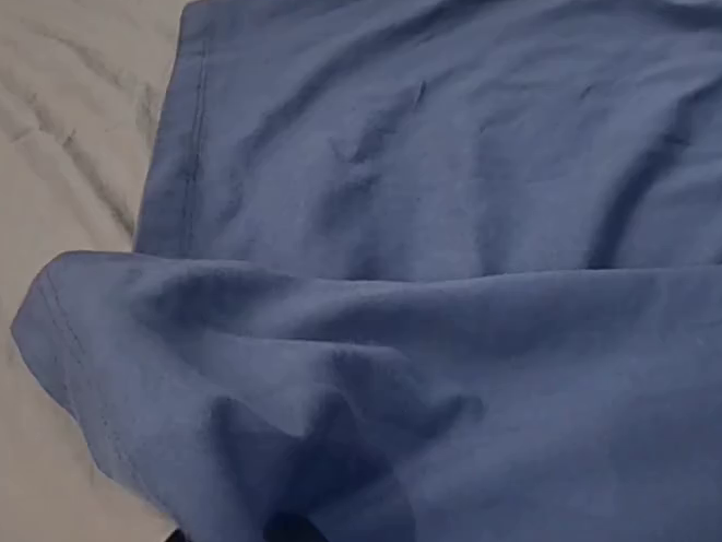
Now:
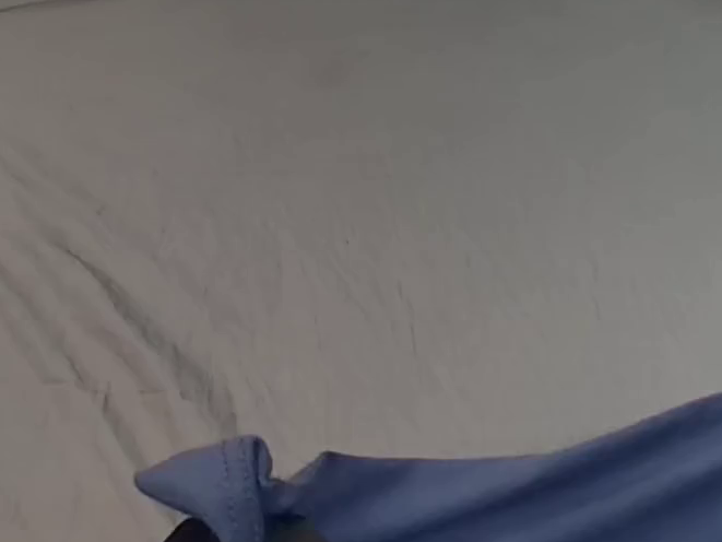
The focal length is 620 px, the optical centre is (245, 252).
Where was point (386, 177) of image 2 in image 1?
out of view
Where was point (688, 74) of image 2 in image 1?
out of view
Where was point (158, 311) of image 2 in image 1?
[136, 61]
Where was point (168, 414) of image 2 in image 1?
[143, 140]
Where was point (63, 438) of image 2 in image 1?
[36, 181]
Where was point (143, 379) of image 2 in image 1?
[118, 116]
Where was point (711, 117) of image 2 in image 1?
out of view
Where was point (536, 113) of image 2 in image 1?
out of view
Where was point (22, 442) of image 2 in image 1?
out of view
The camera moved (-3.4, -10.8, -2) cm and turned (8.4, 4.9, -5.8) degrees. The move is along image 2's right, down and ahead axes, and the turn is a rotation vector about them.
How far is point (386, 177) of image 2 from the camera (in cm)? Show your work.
Match in image 1: out of view, so can't triangulate
Depth ≈ 47.2 cm
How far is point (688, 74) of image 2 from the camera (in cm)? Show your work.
Match in image 1: out of view, so can't triangulate
Depth ≈ 56.8 cm
